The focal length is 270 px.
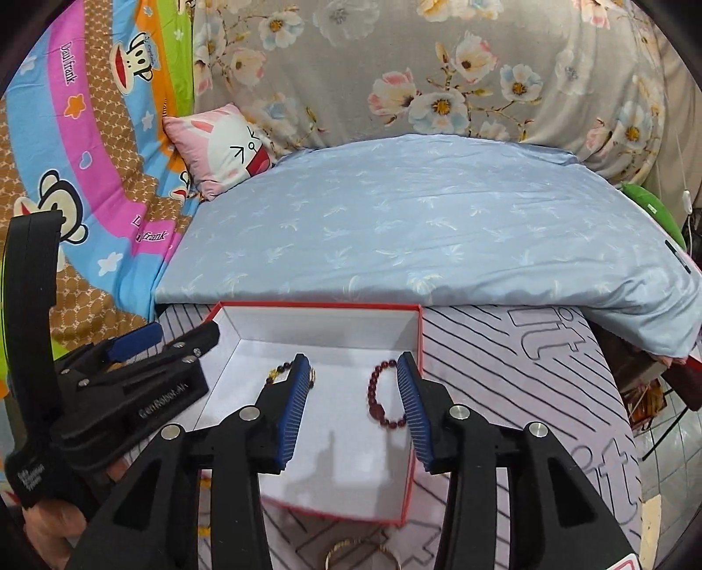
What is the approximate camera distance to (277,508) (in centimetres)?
16.9

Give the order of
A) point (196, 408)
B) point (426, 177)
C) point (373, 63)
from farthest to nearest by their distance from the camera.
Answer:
point (373, 63) > point (426, 177) > point (196, 408)

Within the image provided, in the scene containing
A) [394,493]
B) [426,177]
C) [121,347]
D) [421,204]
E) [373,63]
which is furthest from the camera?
[373,63]

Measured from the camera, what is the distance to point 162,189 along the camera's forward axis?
1.958 feet

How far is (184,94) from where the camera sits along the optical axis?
619mm

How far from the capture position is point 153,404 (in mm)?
87

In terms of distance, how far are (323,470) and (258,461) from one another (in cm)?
16.6

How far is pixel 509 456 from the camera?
61 millimetres

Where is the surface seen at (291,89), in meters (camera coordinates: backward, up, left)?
(-0.767, 0.752, 0.225)

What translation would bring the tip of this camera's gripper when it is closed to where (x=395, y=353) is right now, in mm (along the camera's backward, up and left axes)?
(-151, -25, -45)

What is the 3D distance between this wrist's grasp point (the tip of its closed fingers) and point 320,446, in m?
0.132

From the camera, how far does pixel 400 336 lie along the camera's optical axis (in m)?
0.270

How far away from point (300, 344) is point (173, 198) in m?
0.610

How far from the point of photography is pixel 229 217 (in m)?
0.577

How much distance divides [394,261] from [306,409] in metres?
0.212

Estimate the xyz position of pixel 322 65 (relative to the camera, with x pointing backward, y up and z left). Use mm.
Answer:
(-689, 800, 104)

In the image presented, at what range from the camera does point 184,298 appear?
0.384 metres

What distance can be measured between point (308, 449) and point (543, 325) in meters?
0.292

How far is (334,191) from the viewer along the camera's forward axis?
0.591 meters

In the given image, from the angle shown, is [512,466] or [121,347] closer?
[512,466]

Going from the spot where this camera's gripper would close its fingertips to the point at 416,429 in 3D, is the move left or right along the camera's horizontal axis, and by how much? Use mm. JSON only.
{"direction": "right", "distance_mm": 20}

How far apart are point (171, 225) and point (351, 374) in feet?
1.784

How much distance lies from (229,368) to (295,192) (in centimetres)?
47.5

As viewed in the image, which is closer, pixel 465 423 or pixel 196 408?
pixel 465 423

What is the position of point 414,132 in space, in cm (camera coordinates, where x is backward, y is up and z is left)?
(-86.4, 60.7, -23.0)

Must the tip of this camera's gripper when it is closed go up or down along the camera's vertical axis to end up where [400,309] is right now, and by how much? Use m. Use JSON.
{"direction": "up", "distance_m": 0.023}

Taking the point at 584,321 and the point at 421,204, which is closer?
the point at 584,321
